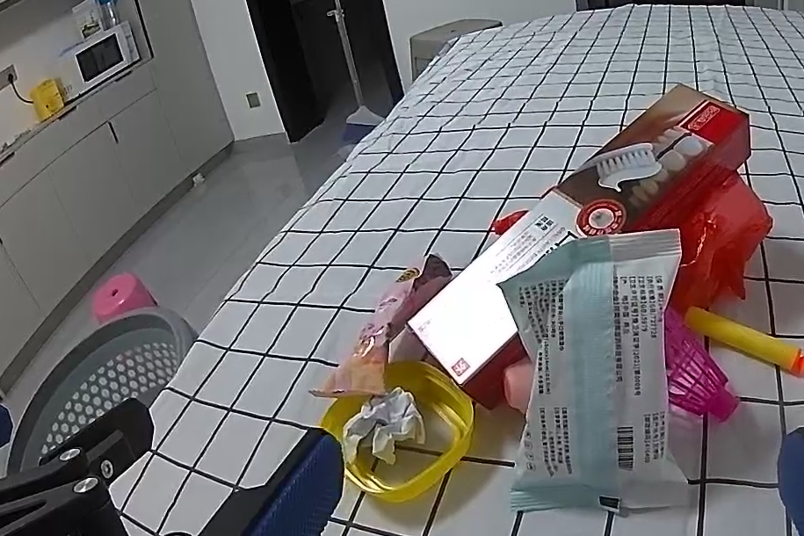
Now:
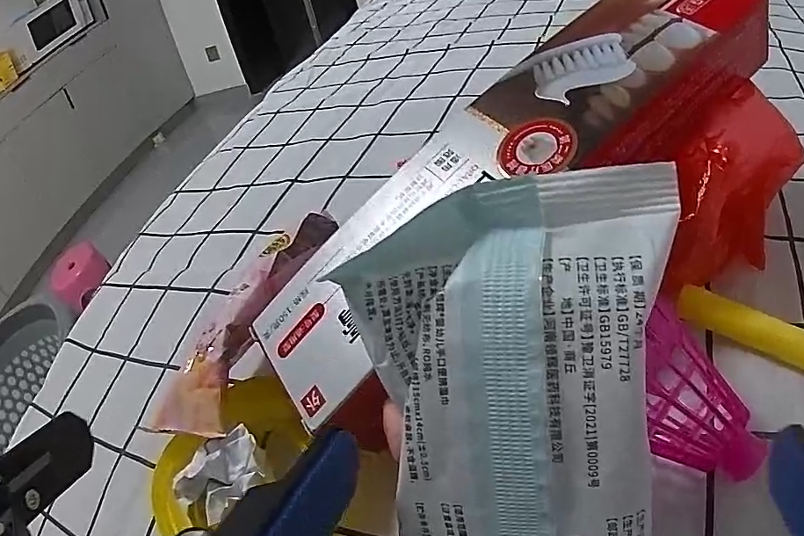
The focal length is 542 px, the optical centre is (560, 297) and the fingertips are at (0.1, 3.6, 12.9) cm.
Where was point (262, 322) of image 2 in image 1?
[416, 321]
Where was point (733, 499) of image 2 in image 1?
[719, 433]
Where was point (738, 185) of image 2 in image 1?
[724, 243]
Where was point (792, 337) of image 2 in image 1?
[761, 341]
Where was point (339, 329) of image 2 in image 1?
[477, 324]
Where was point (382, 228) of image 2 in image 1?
[506, 263]
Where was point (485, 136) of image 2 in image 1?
[568, 209]
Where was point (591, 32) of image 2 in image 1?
[633, 141]
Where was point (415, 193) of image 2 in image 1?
[523, 243]
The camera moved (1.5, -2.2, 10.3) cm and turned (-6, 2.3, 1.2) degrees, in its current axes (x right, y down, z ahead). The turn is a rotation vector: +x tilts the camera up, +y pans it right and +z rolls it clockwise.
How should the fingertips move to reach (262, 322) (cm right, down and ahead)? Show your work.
Same point in image 1: (416, 321)
Lens distortion: too large to triangulate
Estimated depth ≈ 16.1 cm
Right of the camera ≈ -10.0 cm
Down from the camera ≈ 0.8 cm
From the fingertips = (right, down, depth) − fingertips = (-10.0, 0.8, 16.1) − (0.1, 3.6, 12.9) = (-10.1, -2.8, 3.2) cm
Would the fingertips close on that exact spot? no
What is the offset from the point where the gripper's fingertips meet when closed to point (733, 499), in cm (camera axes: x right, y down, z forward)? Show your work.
Same point in image 1: (719, 433)
Lens distortion: large, but it mostly cancels out here
With the camera's turn undone = (719, 433) rotated by (6, -2.3, -1.2) degrees = (695, 370)
Parallax in y = 370 − 499 = -129 px
Pixels from centre = 370 − 297 = 73 px
Depth = (focal length × move down − pixels from centre × move ahead) ÷ parallax = (542 × (-2.2) − 73 × 10.3) ÷ (-129) = (-1192.4 − 751.9) ÷ (-129) = -1944.3 ÷ (-129) = 15.1 cm
Right of the camera ≈ 5.2 cm
Down from the camera ≈ 6.1 cm
From the fingertips = (right, down, depth) − fingertips = (5.2, 6.1, 15.1) − (0.1, 3.6, 12.9) = (5.1, 2.5, 2.2) cm
Would the fingertips close on that exact spot? no
